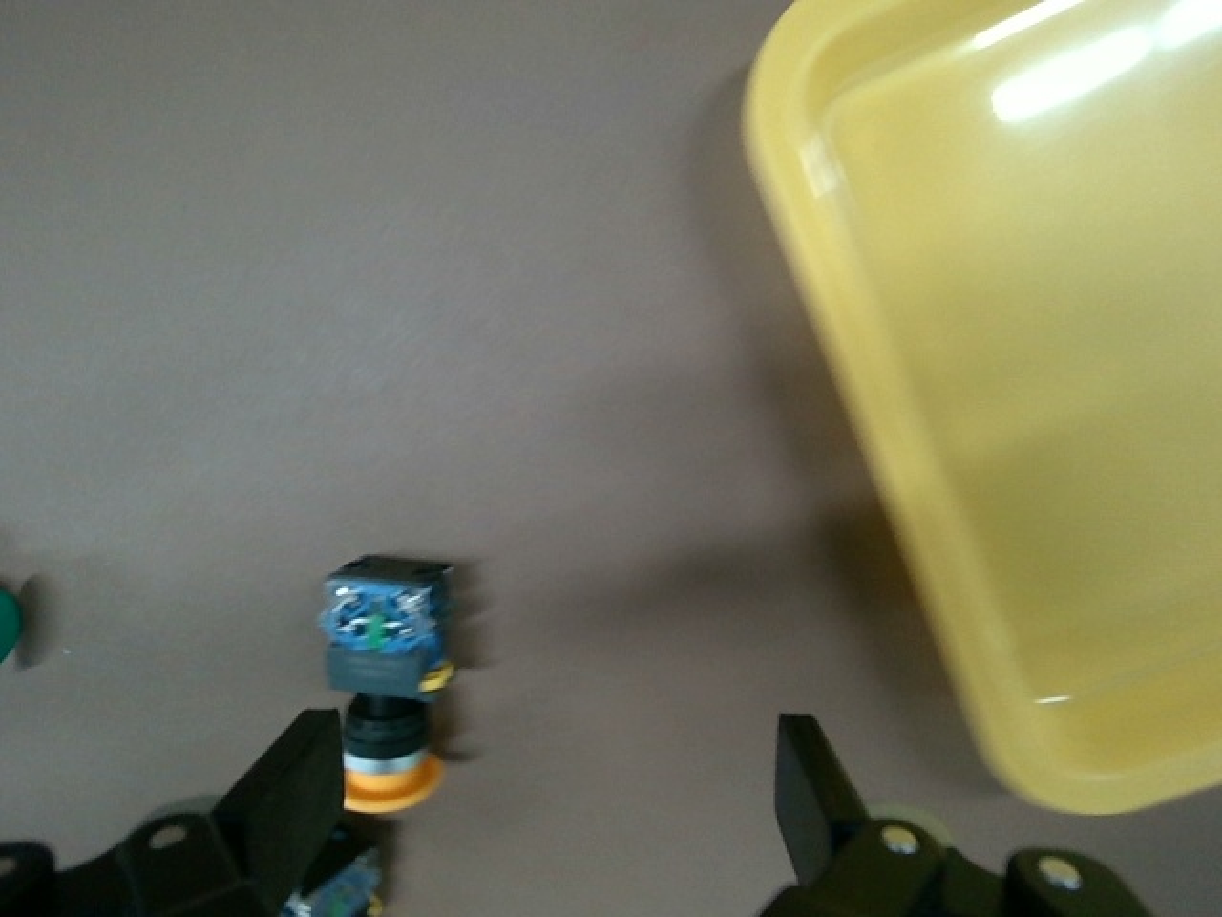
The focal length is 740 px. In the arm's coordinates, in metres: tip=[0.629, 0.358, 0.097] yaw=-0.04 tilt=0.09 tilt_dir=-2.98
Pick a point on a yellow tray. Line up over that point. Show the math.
Yellow tray: pixel (990, 176)
Going straight down, the gripper lands at: (606, 593)
Error right in the picture ~ 0.123 m
Error up in the picture ~ 0.138 m
Picture right, in the arm's axes = (cos(yaw), sin(yaw)) = (cos(-0.04), sin(-0.04)) = (0.999, -0.040)
Picture up, in the arm's axes = (-sin(yaw), cos(yaw)) = (0.040, 0.999)
Move = error right * picture right + error up * picture up = 0.123 * (0.999, -0.040) + 0.138 * (0.040, 0.999) = (0.128, 0.133) m
Target = tip + move = (0.629, 0.358) + (0.128, 0.133) = (0.757, 0.491) m
Distance to move = sqrt(0.128**2 + 0.133**2) = 0.185 m
Already lined up (within 0.02 m)? 0.185 >= 0.02, so no
